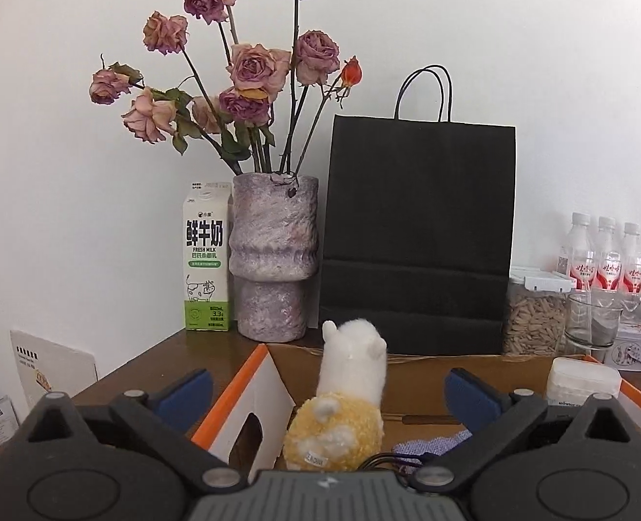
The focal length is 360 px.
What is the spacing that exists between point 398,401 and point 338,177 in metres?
0.291

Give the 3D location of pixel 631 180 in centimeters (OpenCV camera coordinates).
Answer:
(56.3, -15.7, 47.1)

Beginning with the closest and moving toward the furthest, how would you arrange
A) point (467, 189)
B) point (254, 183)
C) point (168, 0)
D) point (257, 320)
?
1. point (467, 189)
2. point (254, 183)
3. point (257, 320)
4. point (168, 0)

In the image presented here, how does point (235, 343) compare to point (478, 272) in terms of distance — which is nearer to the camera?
point (478, 272)

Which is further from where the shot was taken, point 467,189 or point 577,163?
point 577,163

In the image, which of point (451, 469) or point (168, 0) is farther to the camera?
point (168, 0)

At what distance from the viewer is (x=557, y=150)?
1.637 feet

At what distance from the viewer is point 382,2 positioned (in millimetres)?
520

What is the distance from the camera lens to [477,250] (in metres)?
0.441

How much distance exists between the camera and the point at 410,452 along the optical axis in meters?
0.247

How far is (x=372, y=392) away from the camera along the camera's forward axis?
246 millimetres

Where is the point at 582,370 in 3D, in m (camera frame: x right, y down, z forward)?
(0.214, 0.087, 0.231)

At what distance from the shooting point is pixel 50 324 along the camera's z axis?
75.4 cm

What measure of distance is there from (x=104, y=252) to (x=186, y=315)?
12.10 inches

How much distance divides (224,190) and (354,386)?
401 mm

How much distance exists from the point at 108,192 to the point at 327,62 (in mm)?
538

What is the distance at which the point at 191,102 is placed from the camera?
0.502 metres

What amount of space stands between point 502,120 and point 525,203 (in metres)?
0.142

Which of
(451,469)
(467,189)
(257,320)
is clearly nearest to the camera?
(451,469)

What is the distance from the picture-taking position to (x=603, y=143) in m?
0.477

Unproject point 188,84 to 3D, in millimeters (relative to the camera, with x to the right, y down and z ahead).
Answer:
(-248, -333, 599)

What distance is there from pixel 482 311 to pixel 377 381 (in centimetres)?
26.1

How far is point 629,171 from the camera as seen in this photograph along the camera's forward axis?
1.543ft
